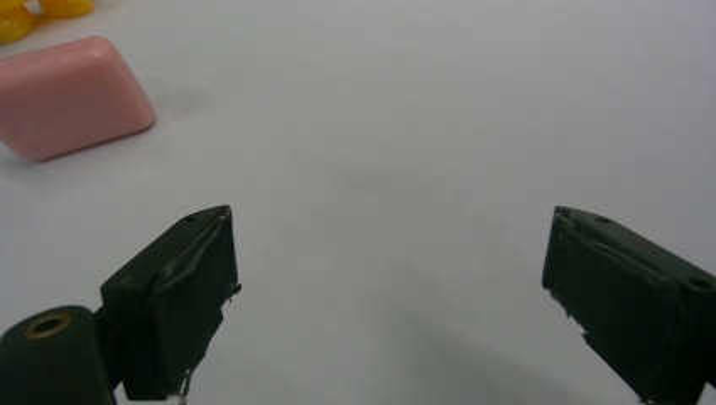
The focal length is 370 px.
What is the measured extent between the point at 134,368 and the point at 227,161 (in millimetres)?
155

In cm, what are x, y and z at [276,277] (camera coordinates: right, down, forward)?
(-3.5, 3.3, 16.0)

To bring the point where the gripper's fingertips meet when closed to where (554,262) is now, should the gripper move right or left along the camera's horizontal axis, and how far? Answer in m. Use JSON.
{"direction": "right", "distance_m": 0.039}

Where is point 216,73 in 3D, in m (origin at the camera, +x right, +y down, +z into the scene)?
(-0.102, -0.093, 0.265)

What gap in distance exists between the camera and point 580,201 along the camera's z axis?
17.4cm

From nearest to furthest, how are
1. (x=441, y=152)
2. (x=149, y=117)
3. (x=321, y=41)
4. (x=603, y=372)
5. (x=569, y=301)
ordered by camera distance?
(x=569, y=301)
(x=603, y=372)
(x=441, y=152)
(x=149, y=117)
(x=321, y=41)

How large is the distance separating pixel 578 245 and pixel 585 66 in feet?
0.711

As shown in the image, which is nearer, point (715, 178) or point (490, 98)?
point (715, 178)

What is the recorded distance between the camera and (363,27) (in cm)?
29.3

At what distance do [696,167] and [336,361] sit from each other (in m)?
0.199

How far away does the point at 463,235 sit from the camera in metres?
0.167

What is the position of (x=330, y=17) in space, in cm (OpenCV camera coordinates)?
(-2.3, -15.6, 30.8)

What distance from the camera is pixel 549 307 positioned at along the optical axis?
0.472ft

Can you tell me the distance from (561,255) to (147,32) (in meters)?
0.359

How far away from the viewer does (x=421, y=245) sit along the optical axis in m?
0.165

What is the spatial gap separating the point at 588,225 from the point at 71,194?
23.8 centimetres

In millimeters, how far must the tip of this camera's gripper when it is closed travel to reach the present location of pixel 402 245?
56

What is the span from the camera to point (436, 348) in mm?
137

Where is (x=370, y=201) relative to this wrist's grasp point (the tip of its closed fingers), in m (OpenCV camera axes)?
(-0.002, -0.007, 0.070)

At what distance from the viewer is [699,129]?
200mm

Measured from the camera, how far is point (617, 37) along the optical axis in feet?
0.858

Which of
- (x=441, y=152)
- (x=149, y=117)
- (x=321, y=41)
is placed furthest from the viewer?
(x=321, y=41)

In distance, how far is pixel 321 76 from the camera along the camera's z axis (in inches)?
9.95

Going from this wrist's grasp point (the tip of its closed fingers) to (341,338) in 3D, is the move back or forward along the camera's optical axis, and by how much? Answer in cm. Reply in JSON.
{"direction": "forward", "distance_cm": 3.0}

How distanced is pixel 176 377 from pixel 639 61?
0.309 m

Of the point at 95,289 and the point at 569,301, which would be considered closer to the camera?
the point at 569,301

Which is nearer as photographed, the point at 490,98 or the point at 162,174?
the point at 162,174
